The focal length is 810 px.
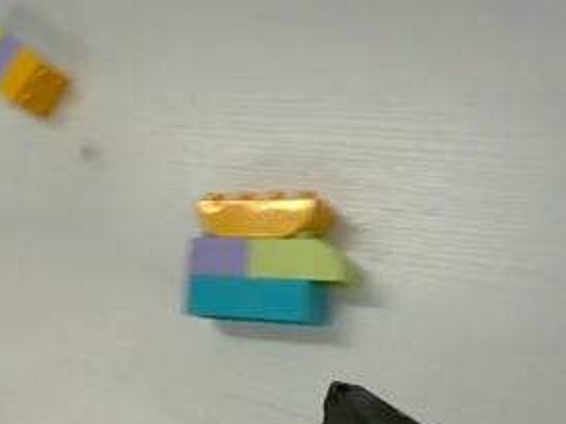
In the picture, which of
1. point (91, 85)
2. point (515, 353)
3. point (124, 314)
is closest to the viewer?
point (515, 353)

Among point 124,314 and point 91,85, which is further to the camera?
point 91,85

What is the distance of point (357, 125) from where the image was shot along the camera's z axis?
418 millimetres

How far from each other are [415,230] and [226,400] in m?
0.125

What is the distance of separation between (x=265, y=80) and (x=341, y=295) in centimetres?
12.4

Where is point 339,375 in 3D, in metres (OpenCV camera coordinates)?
(0.026, 0.079, 0.392)

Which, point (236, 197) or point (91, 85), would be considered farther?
point (91, 85)

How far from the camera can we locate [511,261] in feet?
1.240

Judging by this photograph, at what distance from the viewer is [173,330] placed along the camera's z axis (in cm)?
43.0

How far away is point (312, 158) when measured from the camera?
1.387 feet

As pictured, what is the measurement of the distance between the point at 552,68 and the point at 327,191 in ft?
0.372

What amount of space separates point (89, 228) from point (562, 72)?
25.6 centimetres

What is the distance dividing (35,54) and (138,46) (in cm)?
7.8

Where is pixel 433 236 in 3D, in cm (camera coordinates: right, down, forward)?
(6.8, 1.2, 39.3)

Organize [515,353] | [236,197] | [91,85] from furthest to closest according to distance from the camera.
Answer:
[91,85] → [236,197] → [515,353]

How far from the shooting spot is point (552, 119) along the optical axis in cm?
38.6

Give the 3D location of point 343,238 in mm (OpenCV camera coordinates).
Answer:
(28, 14, 408)

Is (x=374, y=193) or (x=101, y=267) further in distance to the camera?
(x=101, y=267)

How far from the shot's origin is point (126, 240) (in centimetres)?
45.3

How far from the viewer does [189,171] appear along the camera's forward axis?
17.63 inches

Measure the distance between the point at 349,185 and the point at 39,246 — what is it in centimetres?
19.1

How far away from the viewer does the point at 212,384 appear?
0.414 metres

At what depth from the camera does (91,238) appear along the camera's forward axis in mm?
462
